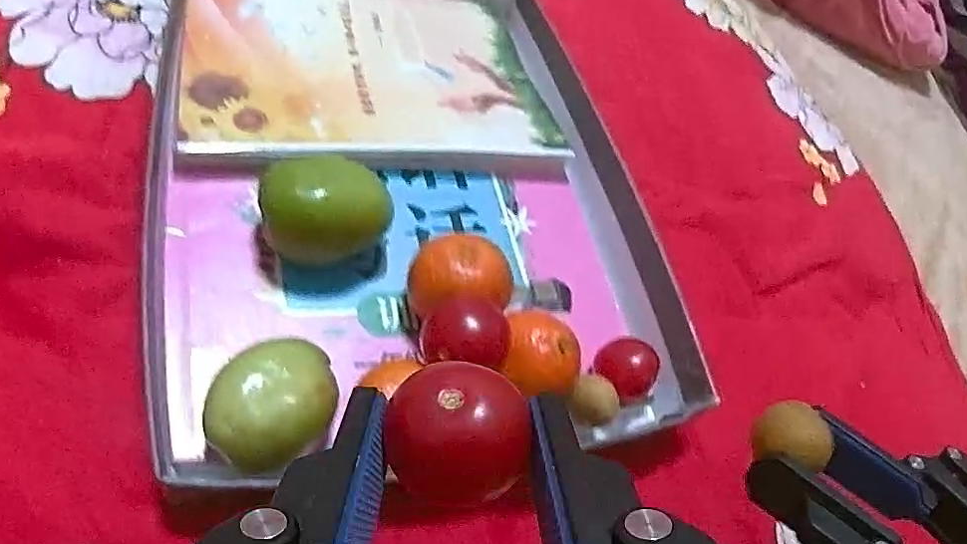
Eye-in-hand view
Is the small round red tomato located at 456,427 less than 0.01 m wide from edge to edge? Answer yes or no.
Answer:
No.
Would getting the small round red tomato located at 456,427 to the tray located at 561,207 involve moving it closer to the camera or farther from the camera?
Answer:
Farther.
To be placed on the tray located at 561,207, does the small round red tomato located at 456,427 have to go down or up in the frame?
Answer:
Up.
